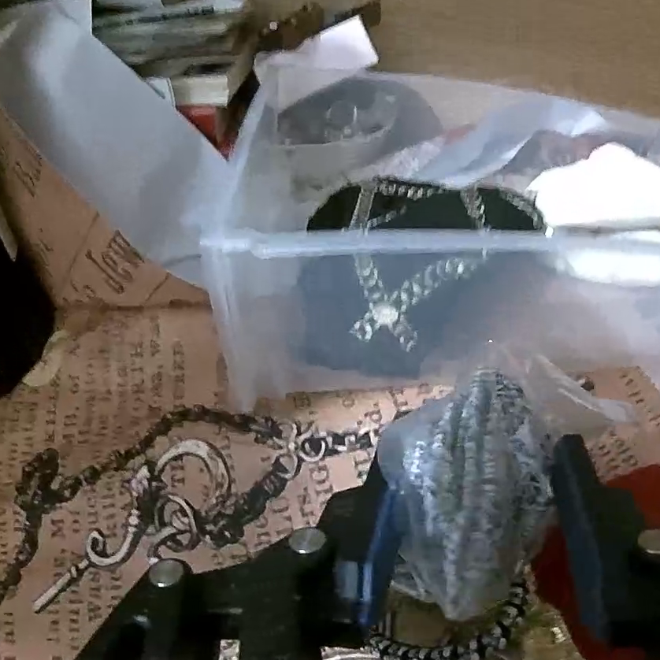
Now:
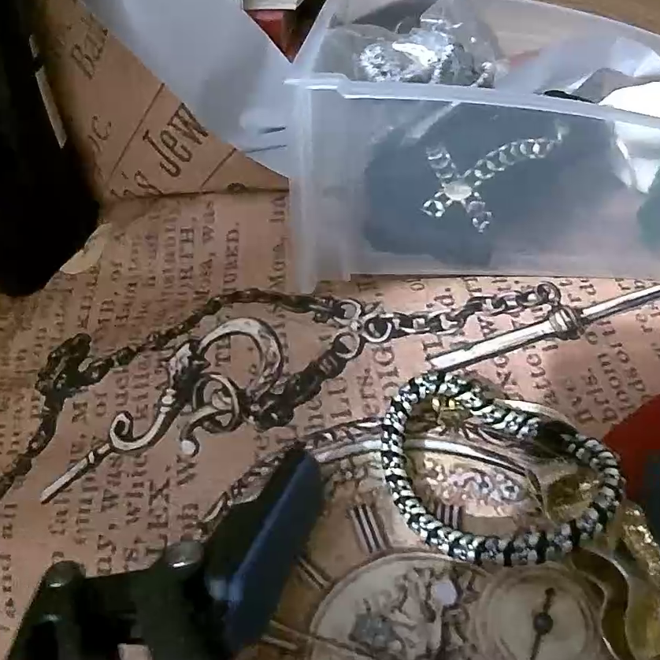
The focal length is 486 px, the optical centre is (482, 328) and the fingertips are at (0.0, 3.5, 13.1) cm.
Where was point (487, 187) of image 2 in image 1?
[413, 312]
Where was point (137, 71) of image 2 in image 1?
[74, 197]
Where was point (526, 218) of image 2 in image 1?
[454, 324]
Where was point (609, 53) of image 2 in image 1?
[547, 116]
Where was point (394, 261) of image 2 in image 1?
[326, 379]
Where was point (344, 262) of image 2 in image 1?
[279, 383]
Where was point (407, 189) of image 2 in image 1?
[337, 308]
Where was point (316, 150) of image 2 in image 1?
[239, 295]
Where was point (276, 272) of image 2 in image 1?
[220, 387]
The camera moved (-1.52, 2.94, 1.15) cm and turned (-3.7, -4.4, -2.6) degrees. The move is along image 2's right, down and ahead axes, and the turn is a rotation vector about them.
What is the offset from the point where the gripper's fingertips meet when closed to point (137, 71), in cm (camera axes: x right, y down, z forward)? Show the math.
Same point in image 1: (74, 197)
Lens distortion: too large to triangulate
Depth ≈ 12.8 cm
Right of the camera ≈ -13.0 cm
Down from the camera ≈ -9.6 cm
Offset = (right, down, depth) - fingertips = (-13.0, -9.6, 12.8) - (0.0, 3.5, 13.1) = (-13.0, -13.1, -0.3) cm
Between the fingers? no
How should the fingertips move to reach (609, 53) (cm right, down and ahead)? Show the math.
Same point in image 1: (547, 116)
Lens distortion: too large to triangulate
Depth ≈ 26.4 cm
Right of the camera ≈ 8.1 cm
Down from the camera ≈ -17.4 cm
Offset = (right, down, depth) - fingertips = (8.1, -17.4, 26.4) - (0.0, 3.5, 13.1) = (8.1, -20.9, 13.3) cm
Between the fingers? no
